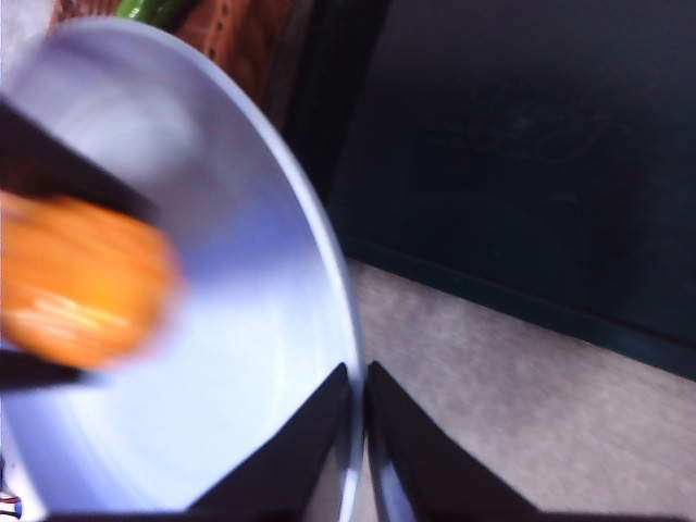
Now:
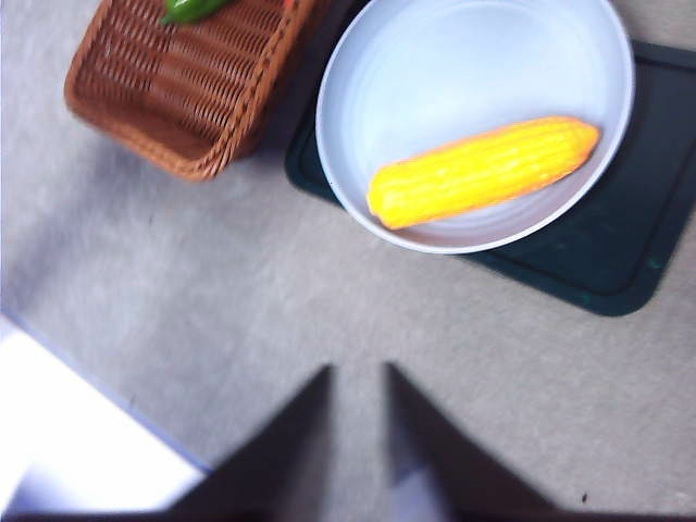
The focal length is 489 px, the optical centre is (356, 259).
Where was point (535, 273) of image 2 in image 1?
[651, 335]
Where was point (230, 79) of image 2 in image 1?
hidden
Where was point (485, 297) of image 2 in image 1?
[570, 377]
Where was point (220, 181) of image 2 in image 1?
hidden
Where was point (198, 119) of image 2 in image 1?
hidden
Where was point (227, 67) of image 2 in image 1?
hidden
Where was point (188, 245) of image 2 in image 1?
hidden
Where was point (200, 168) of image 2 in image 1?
hidden
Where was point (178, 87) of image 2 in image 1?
hidden
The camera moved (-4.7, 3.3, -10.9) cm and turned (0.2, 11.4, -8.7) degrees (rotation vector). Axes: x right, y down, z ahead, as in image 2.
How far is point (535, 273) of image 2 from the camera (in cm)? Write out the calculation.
Same point in image 1: (651, 335)
Lens distortion: small
Corrected for the turn = (651, 335) rotated by (-0.2, -11.4, 8.7) degrees = (518, 363)
Parallax in y = 363 - 273 = 90 px
Pixels from centre = 363 - 259 = 104 px
Depth = (focal length * move down - pixels from centre * move ahead) / parallax = (489 * 3.3 - 104 * (-10.9)) / 90 = (1613.7 - (-1133.6)) / 90 = 2747.3 / 90 = 30.5 cm
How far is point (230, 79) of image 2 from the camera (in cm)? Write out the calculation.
Same point in image 1: hidden, so can't triangulate
Depth: about 41.1 cm
